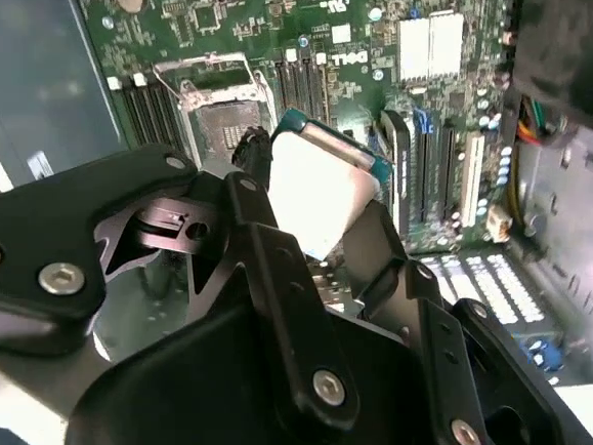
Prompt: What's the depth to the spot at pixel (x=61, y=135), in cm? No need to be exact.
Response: Looking through the camera, the spot at pixel (x=61, y=135) is about 25 centimetres away.

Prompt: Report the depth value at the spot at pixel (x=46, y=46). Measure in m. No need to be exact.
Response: The range from the camera to the spot at pixel (x=46, y=46) is 0.25 metres.

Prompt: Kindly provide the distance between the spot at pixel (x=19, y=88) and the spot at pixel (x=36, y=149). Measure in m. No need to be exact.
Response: The distance separating the spot at pixel (x=19, y=88) and the spot at pixel (x=36, y=149) is roughly 0.03 metres.

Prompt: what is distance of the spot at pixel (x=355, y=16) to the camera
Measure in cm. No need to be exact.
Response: Seen from the camera, the spot at pixel (x=355, y=16) lies at a depth of 29 centimetres.

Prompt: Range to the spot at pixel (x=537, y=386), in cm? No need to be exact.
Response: The spot at pixel (x=537, y=386) has a depth from the camera of 9 centimetres.

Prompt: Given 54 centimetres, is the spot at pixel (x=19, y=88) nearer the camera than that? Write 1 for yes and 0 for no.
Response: 1

